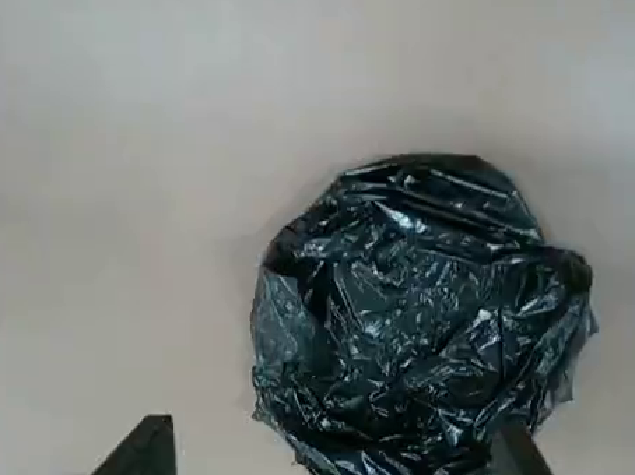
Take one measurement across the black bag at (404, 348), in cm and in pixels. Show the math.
Real size: about 33.3 cm
Endpoints: (297, 455), (534, 220)
Size in the image = sqrt((534 - 297)^2 + (455 - 220)^2) = 334 px
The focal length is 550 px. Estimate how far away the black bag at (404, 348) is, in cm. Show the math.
Distance from the camera = focal length * real size / size in the image = 550 * 33.3 / 334 = 54.8 cm
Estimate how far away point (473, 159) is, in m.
0.50
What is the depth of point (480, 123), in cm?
51.6
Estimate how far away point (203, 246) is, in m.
0.55
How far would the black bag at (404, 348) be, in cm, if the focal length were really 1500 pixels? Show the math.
Distance from the camera = focal length * real size / size in the image = 1500 * 33.3 / 334 = 149.6 cm
